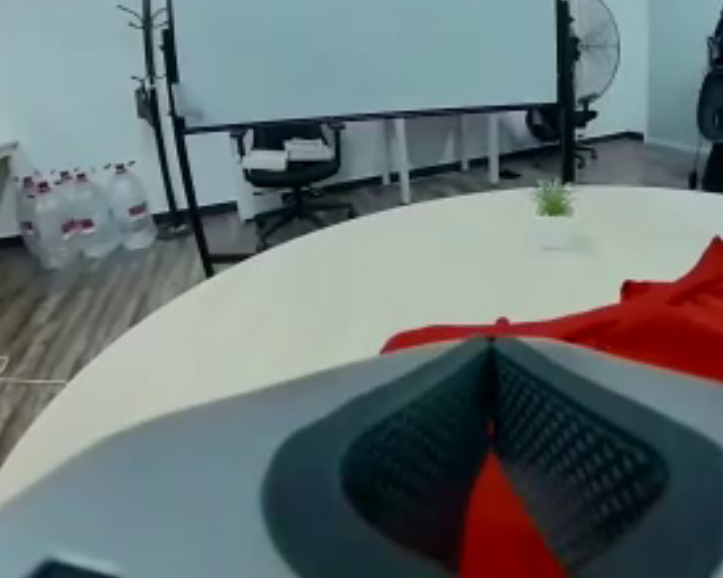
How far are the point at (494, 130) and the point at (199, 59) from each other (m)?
2.243
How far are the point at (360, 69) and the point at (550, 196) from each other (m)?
0.803
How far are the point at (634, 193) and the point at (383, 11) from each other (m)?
0.825
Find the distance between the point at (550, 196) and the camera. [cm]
44.4
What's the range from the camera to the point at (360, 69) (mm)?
1018
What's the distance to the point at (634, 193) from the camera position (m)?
0.571
